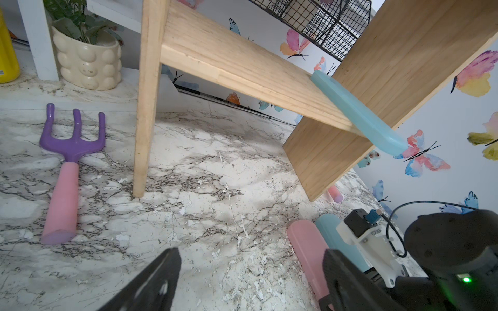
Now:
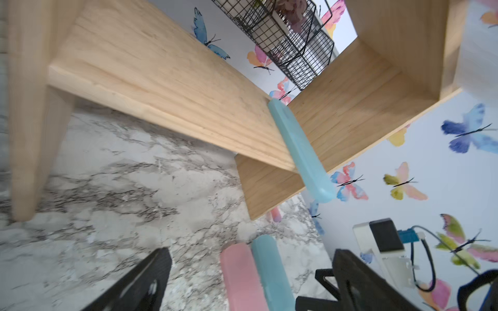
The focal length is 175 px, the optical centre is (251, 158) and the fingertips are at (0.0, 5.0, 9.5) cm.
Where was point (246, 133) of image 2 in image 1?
[298, 94]
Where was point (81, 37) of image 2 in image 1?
[171, 32]
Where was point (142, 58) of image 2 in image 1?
[208, 44]
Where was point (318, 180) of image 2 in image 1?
[383, 130]
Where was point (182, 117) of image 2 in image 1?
[245, 78]
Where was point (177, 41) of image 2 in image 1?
[226, 35]
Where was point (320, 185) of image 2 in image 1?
[387, 134]
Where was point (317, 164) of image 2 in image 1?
[378, 119]
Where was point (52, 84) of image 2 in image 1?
[162, 62]
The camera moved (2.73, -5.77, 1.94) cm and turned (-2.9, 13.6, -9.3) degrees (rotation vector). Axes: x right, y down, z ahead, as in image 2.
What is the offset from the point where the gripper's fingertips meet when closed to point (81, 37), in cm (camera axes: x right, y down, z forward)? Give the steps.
Same point in image 1: (171, 32)
Lens distortion: small
Corrected for the turn = (171, 32) rotated by (2.9, -13.6, 9.3) degrees = (137, -19)
Shift in x = 137 - 81 = 56 px
Pixels from centre = 137 - 251 = -114 px
Depth = (focal length * move right - pixels from centre * move ahead) / shift = (175 * 2.73 - (-114) * 1.94) / 56 = (477.75 - (-221.16)) / 56 = 698.91 / 56 = 12.5 cm
Right of the camera: about -12.2 cm
Down from the camera: about -8.1 cm
Offset = (right, down, depth) - fingertips = (-12.2, -8.1, 12.5) - (0.0, 5.0, 9.5) = (-12.2, -13.1, 3.0) cm
Between the fingers? no
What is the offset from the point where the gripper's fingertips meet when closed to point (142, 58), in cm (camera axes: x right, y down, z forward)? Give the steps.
Same point in image 1: (208, 44)
Lens distortion: small
Corrected for the turn = (208, 44) rotated by (2.9, -13.6, 9.3) degrees = (181, 11)
Shift in y = 11 - 58 = -47 px
Pixels from centre = 11 - 158 = -147 px
Depth = (focal length * move down - pixels from centre * move ahead) / shift = (175 * (-5.77) - (-147) * 1.94) / (-47) = (-1009.75 - (-285.18)) / (-47) = -724.57 / (-47) = 15.4 cm
Right of the camera: about -9.7 cm
Down from the camera: about -8.3 cm
Offset = (right, down, depth) - fingertips = (-9.7, -8.3, 15.4) - (0.0, 5.0, 9.5) = (-9.7, -13.3, 5.9) cm
Between the fingers? no
